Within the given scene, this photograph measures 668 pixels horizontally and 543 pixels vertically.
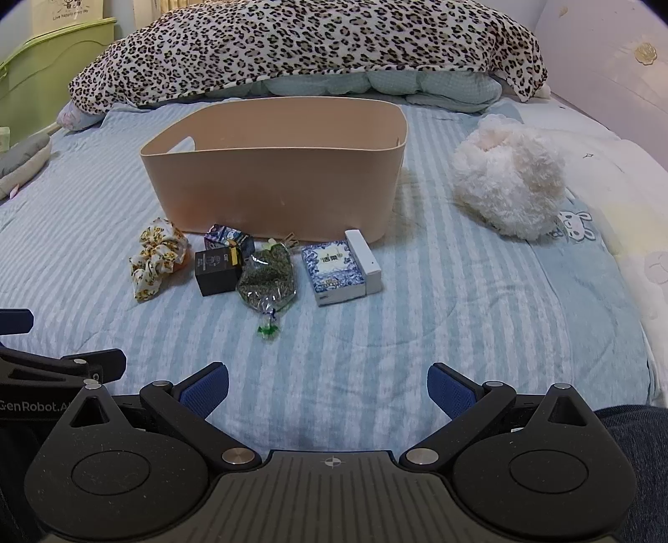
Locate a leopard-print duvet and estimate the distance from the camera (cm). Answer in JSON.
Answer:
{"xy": [292, 50], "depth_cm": 62.5}

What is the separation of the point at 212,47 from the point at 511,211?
0.853m

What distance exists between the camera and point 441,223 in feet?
1.181

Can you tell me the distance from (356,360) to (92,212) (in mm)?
473

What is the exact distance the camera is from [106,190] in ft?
1.398

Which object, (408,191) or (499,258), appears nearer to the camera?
(499,258)

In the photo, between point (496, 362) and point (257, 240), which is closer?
point (496, 362)

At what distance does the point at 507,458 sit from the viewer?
51 mm

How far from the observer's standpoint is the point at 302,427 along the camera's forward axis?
226 millimetres

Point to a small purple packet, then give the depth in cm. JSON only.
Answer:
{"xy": [227, 238], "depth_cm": 30.6}

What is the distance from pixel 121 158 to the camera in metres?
0.513

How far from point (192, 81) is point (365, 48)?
499mm

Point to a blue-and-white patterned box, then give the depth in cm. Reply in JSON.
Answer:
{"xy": [340, 272], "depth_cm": 28.2}

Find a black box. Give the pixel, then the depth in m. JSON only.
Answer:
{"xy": [217, 272], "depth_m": 0.273}

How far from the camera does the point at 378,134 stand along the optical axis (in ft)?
1.275

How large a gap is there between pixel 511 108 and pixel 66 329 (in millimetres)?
1007

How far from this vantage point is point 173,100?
2.393ft

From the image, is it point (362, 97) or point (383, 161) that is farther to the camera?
point (362, 97)

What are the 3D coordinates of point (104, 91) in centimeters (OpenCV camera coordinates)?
(-75.0, -66.5, 65.6)

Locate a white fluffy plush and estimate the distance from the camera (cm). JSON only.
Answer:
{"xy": [509, 179], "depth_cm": 31.7}

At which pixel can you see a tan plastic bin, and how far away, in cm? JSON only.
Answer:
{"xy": [275, 188], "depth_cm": 27.5}

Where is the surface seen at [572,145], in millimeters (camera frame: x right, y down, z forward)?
(507, -312, 456)

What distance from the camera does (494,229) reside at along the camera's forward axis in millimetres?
365
